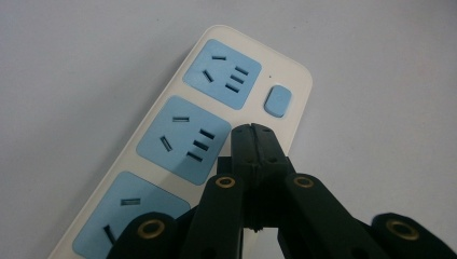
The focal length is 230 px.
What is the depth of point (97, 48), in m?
0.150
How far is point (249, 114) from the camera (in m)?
0.121
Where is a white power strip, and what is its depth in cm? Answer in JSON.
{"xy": [178, 146], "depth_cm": 10.8}
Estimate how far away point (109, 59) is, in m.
0.148
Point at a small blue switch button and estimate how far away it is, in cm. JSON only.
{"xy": [278, 100], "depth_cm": 12.5}
